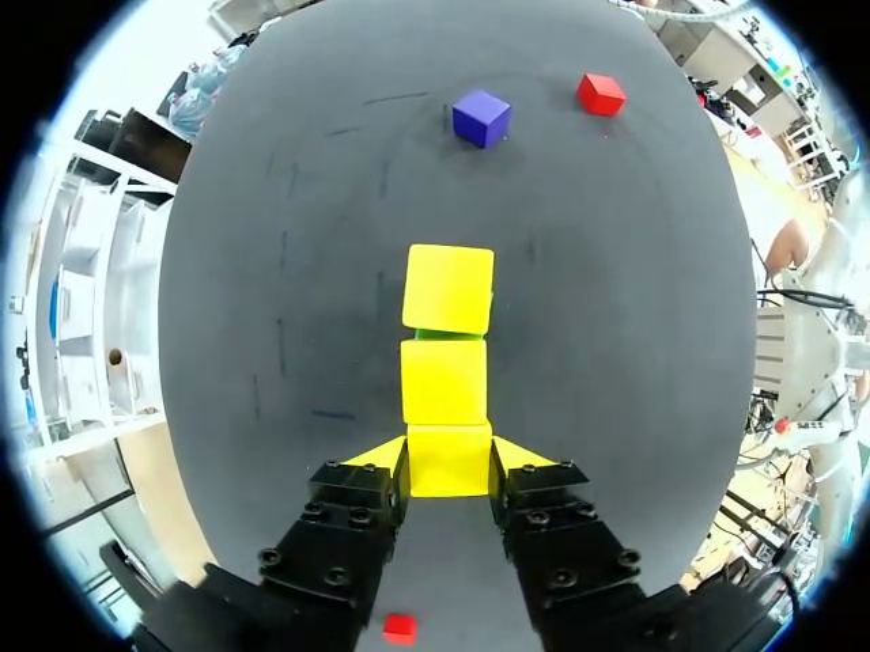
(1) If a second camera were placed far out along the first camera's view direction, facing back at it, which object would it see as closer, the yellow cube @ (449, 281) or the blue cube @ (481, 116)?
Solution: the blue cube
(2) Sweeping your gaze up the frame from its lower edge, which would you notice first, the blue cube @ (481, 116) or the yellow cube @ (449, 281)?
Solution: the yellow cube
